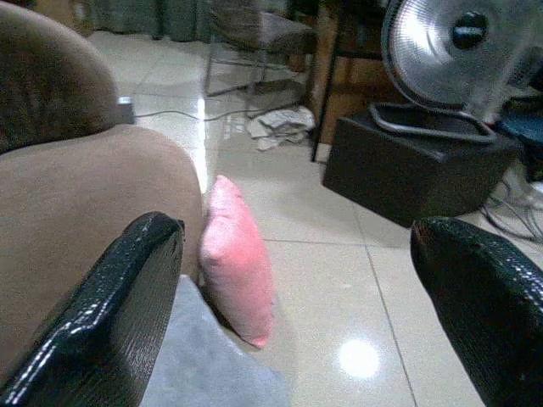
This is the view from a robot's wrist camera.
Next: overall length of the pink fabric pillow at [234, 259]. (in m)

0.401

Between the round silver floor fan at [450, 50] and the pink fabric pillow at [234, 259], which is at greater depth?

round silver floor fan

